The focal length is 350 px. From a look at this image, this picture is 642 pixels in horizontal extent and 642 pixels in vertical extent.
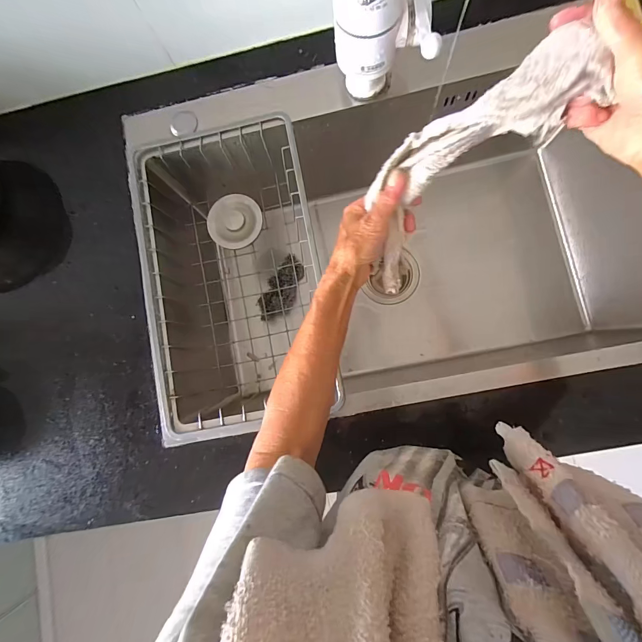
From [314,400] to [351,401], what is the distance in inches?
3.42

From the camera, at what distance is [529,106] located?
0.268 meters

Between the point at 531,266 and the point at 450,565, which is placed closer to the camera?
the point at 450,565

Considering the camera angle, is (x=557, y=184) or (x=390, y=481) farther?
(x=557, y=184)

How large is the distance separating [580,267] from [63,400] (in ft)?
2.594

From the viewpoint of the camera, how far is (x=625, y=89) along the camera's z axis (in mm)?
247

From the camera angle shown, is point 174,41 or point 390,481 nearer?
point 390,481

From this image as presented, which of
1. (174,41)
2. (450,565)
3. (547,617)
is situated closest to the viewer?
(547,617)

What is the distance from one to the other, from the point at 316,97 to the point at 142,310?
1.180 ft

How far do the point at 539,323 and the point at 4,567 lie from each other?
1.718m

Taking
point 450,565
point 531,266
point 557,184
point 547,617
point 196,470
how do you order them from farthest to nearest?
point 531,266, point 557,184, point 196,470, point 450,565, point 547,617

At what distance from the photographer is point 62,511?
1.448ft

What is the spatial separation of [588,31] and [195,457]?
540 millimetres

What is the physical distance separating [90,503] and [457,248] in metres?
0.921

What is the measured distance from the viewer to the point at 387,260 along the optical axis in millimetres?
368

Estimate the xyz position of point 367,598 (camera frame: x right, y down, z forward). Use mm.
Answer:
(23, 135, 170)

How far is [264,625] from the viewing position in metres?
0.167

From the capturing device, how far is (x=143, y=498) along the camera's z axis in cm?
43.4

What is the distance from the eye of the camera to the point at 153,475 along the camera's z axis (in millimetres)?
433

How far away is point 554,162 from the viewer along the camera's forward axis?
1.925 feet

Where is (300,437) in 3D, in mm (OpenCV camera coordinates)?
(-20, 109, 327)

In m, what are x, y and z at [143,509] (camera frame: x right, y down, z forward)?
(-0.220, 0.233, 0.432)

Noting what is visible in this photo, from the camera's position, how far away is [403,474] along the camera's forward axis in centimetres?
29.2
